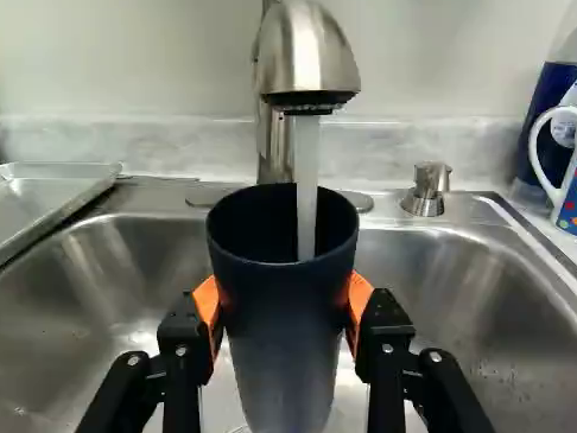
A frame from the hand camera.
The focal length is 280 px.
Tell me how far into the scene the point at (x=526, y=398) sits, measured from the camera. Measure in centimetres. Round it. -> 26 cm.
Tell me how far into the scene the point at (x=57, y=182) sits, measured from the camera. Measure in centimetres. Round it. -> 46 cm.
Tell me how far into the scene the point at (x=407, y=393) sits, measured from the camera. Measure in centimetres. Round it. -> 11 cm.
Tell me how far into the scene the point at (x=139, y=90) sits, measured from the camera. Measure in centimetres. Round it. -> 44 cm.
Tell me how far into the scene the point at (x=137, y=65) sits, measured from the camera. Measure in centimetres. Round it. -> 43 cm.
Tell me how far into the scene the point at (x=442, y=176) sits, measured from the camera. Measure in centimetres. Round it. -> 35 cm.
